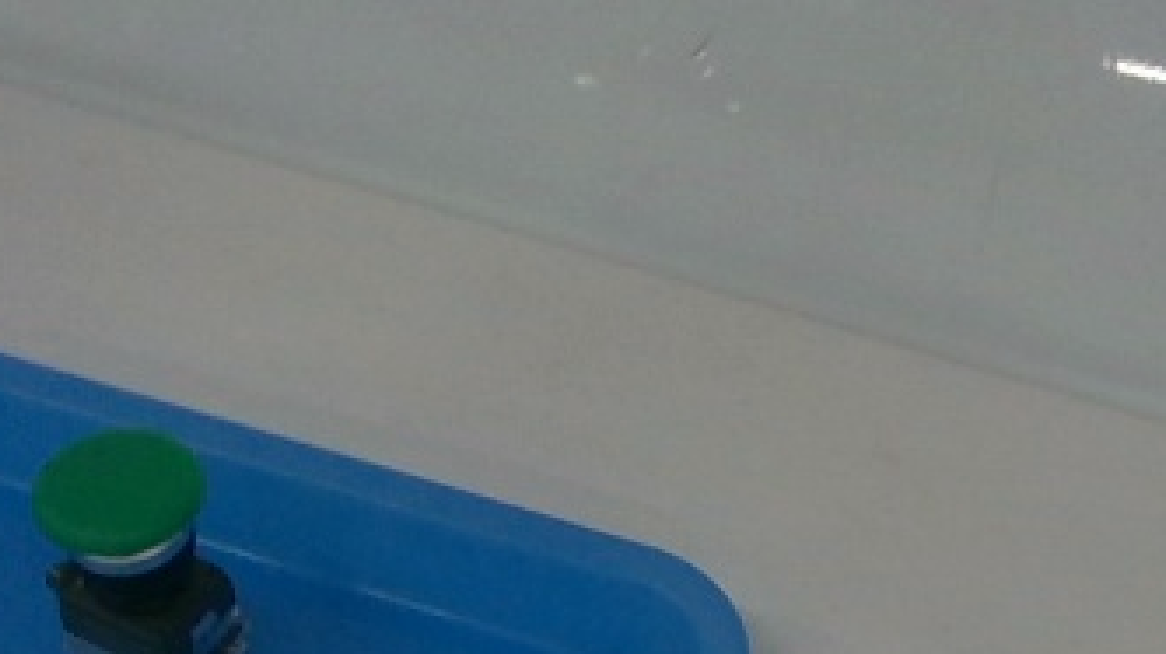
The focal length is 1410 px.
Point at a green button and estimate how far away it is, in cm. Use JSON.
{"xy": [120, 494], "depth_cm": 31.5}
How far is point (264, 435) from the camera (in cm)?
39.5
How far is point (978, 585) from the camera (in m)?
0.437
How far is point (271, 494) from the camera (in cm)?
38.9
